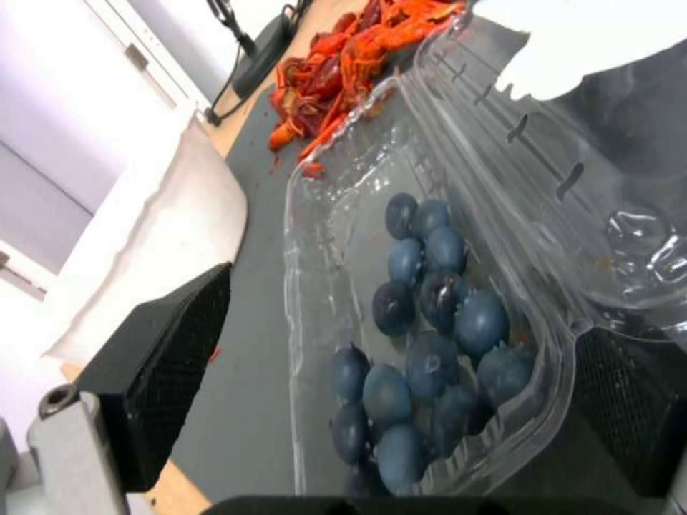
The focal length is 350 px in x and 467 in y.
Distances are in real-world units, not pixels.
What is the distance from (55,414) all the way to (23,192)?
102.5cm

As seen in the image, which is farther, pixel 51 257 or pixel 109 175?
pixel 109 175

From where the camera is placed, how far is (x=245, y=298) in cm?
29.3

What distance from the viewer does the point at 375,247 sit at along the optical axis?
21.7 centimetres

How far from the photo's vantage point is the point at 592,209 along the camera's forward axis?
13.2 cm

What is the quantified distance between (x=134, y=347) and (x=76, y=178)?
1120 mm

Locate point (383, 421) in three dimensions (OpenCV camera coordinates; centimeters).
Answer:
(1.5, 4.6, 13.0)

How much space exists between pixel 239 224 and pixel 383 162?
0.17 m

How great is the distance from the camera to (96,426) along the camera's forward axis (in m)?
0.06

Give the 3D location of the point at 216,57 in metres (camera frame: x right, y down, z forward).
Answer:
(-0.356, -0.422, 0.959)

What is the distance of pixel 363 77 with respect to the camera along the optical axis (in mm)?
302

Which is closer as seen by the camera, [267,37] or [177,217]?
[177,217]

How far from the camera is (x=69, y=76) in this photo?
2.595ft

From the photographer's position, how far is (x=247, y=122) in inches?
21.04

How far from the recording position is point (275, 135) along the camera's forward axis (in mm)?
386

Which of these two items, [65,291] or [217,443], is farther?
[65,291]

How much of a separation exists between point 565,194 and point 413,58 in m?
0.18
